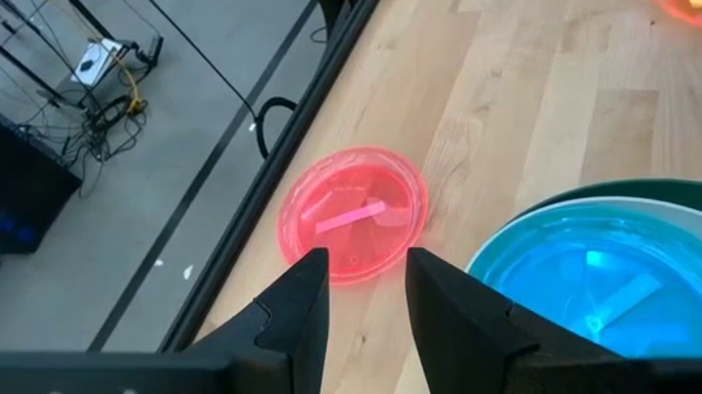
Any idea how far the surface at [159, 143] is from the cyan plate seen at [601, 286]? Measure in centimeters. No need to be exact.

231 cm

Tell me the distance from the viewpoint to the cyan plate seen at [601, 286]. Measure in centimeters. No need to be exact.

29 cm

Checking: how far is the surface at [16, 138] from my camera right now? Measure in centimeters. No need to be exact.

198 cm

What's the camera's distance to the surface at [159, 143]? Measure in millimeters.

2227 mm

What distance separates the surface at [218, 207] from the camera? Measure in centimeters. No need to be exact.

181 cm

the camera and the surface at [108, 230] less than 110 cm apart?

no

